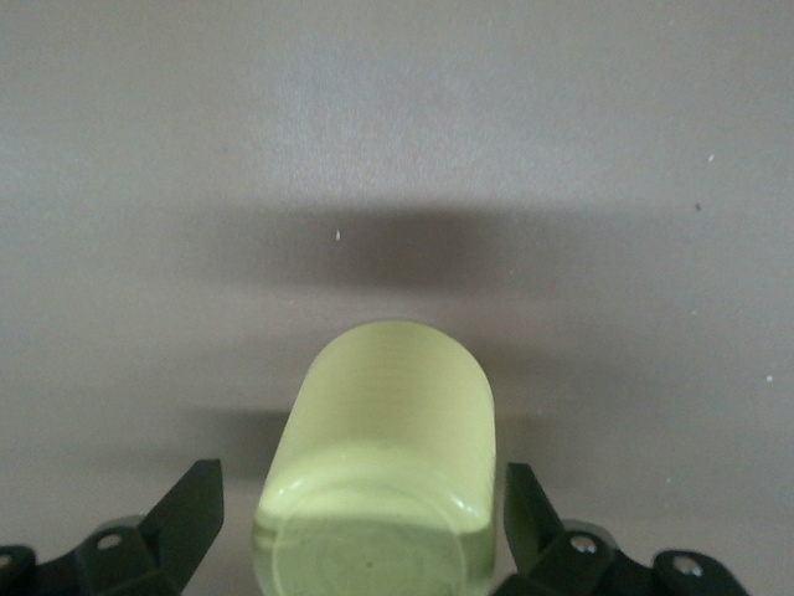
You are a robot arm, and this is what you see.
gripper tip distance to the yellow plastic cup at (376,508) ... 6.6 cm
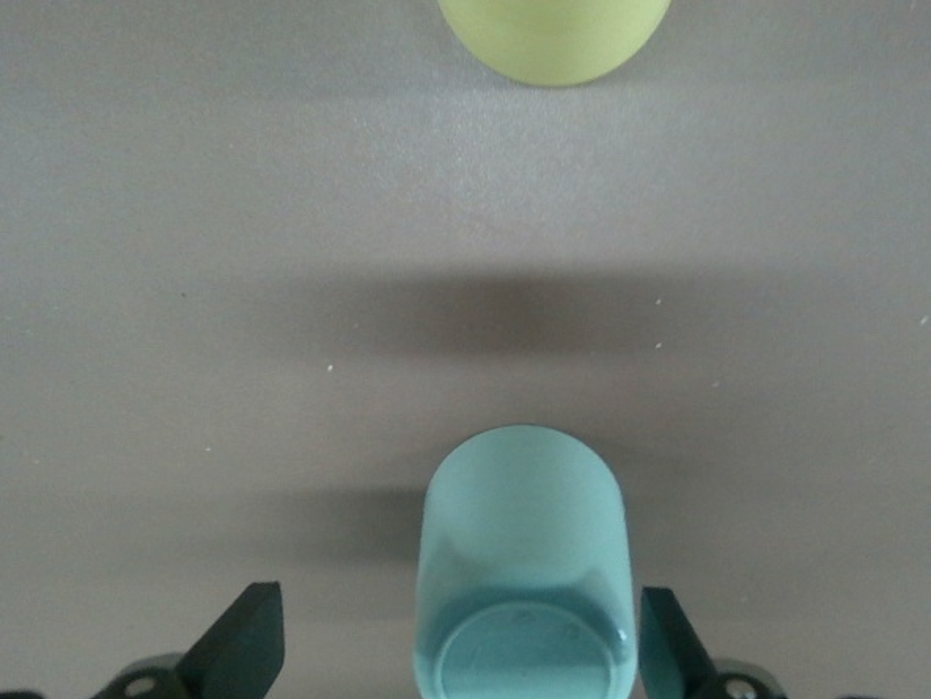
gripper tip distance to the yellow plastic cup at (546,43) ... 15.0 cm
